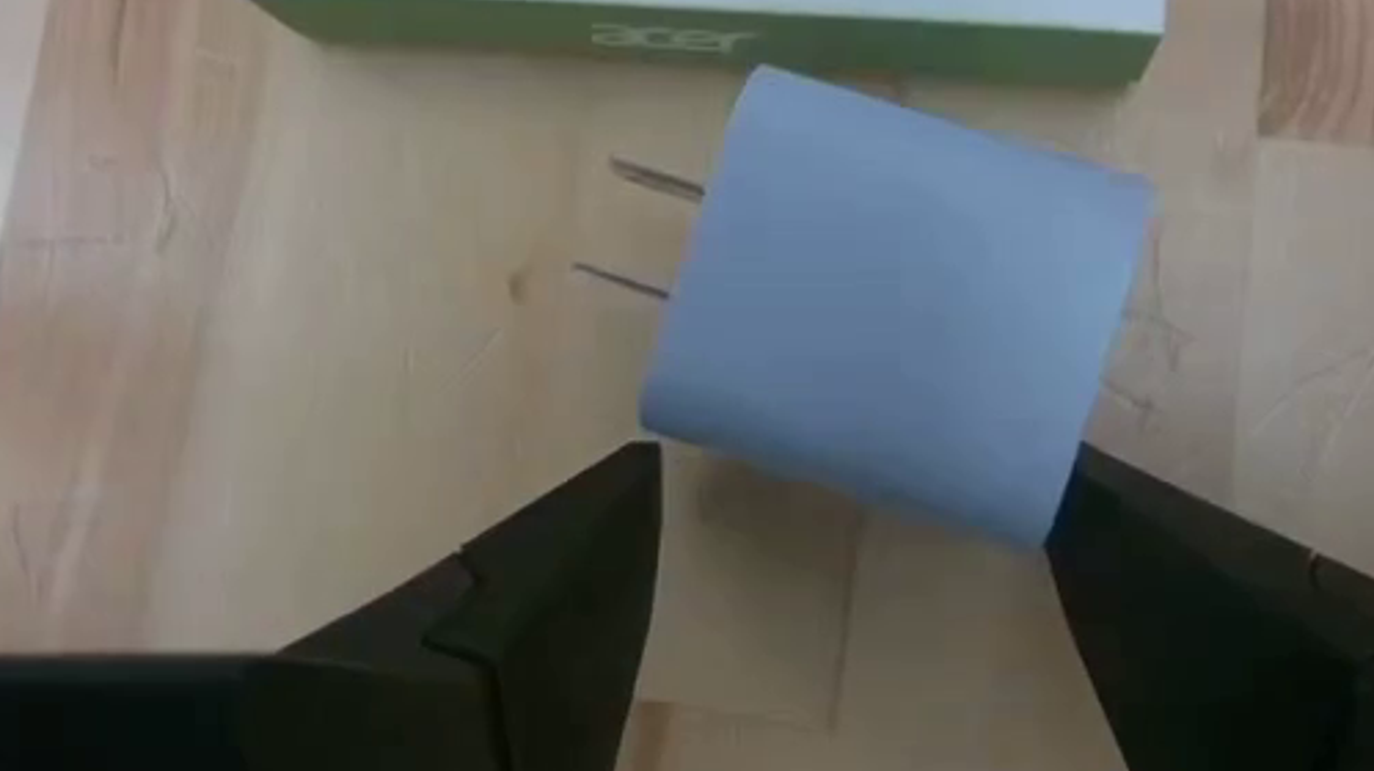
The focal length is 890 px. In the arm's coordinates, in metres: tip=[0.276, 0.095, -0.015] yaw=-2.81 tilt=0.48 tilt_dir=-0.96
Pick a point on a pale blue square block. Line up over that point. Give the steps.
Pale blue square block: at (893, 345)
Where the gripper would land: (857, 470)
Offset right in the image: about 0.005 m
Offset up in the image: about 0.013 m
Image right, in the arm's axes = (cos(yaw), sin(yaw)) = (cos(-2.81), sin(-2.81)) = (-0.946, -0.326)
Image up, in the arm's axes = (-sin(yaw), cos(yaw)) = (0.326, -0.946)
Move = offset right * image right + offset up * image up = 0.005 * (-0.946, -0.326) + 0.013 * (0.326, -0.946) = (0.000, -0.014) m
Goal = tip + move = (0.276, 0.095) + (0.000, -0.014) = (0.276, 0.081) m
Length of the move = sqrt(0.000^2 + (-0.014)^2) = 0.014 m
Already lined up (within 0.02 m)? 0.014 < 0.02, so yes
